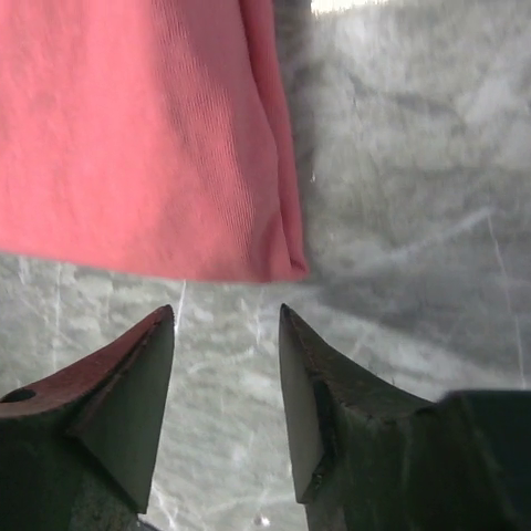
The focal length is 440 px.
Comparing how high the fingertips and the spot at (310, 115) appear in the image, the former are lower.
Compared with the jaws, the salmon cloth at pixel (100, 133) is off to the left.
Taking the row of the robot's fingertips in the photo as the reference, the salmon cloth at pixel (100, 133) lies above it.
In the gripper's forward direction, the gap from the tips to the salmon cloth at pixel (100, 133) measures 45 mm.
